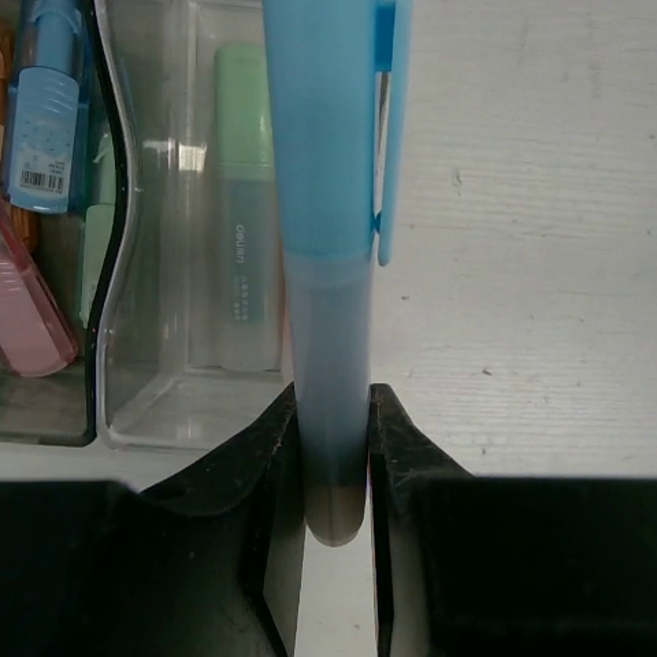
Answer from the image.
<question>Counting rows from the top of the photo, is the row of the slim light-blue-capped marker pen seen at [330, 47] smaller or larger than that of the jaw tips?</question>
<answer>smaller</answer>
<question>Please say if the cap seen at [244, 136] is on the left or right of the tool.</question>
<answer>left</answer>
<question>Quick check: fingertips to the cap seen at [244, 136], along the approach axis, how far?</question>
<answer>about 0.093 meters</answer>
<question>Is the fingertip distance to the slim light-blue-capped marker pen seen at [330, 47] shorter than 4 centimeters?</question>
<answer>no</answer>
